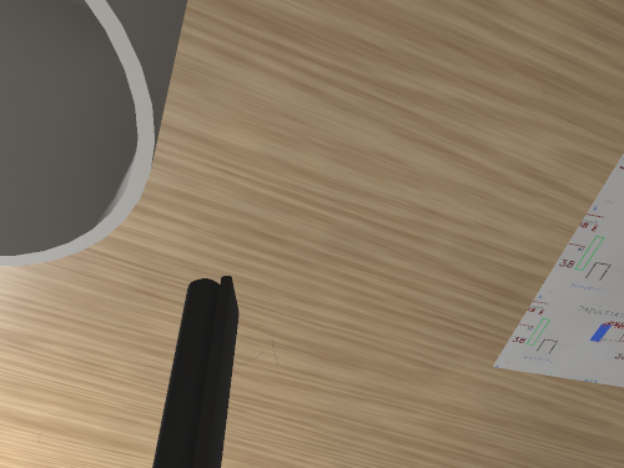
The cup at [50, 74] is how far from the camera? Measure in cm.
About 17.6 centimetres
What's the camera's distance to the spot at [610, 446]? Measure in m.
About 0.360 metres
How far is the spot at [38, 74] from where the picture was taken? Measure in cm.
About 17.5 centimetres
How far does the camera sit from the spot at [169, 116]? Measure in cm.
About 22.9 centimetres
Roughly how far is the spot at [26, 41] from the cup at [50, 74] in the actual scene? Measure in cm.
About 1.3 centimetres
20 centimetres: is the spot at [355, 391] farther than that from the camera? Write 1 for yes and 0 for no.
1
